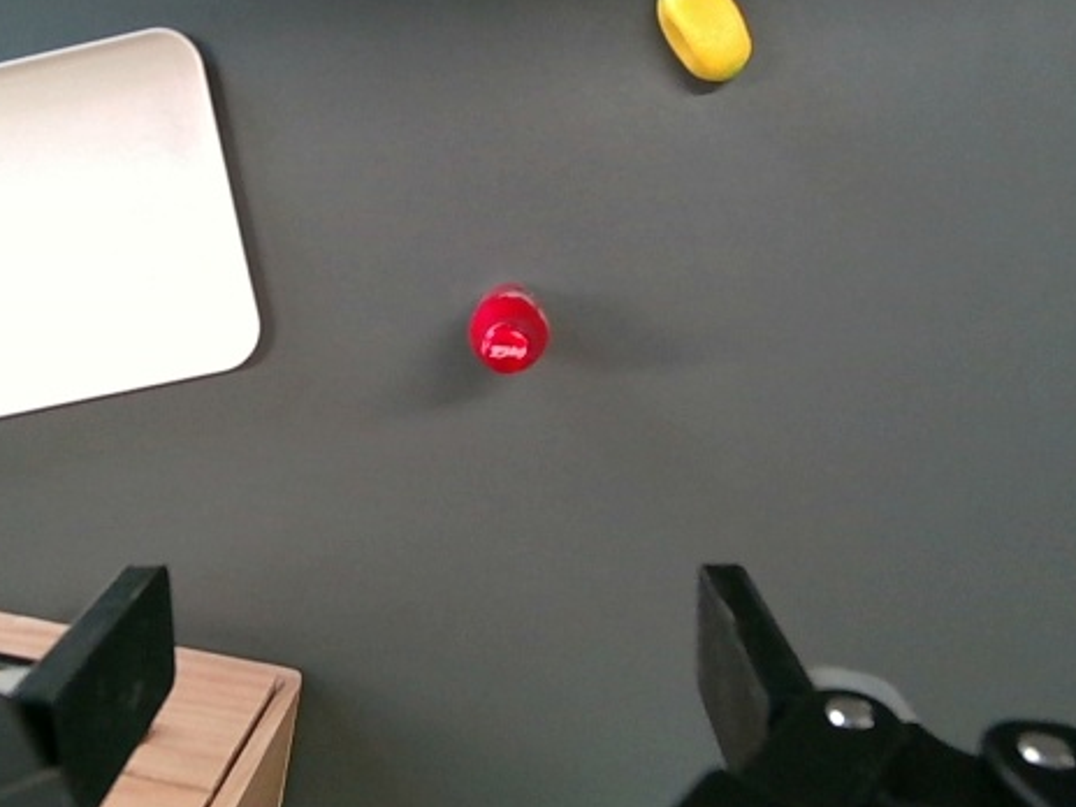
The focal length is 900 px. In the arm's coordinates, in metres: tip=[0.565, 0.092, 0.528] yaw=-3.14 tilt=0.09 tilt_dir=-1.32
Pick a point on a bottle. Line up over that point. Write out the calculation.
Bottle: pixel (513, 330)
Where the gripper would land: (482, 337)
Gap right in the picture ≈ 0.019 m
Gap up in the picture ≈ 0.005 m
Picture right, in the arm's axes = (cos(yaw), sin(yaw)) = (cos(-3.14), sin(-3.14)) = (-1.000, -0.002)
Picture up, in the arm's axes = (-sin(yaw), cos(yaw)) = (0.002, -1.000)
Move = gap right × picture right + gap up × picture up = 0.019 × (-1.000, -0.002) + 0.005 × (0.002, -1.000) = (-0.019, -0.005) m
Target = tip + move = (0.565, 0.092) + (-0.019, -0.005) = (0.546, 0.087) m
Length of the move = √((-0.019)² + (-0.005)²) = 0.01965 m
Lined up already (within 0.02 m)? 0.01965 < 0.02, so yes
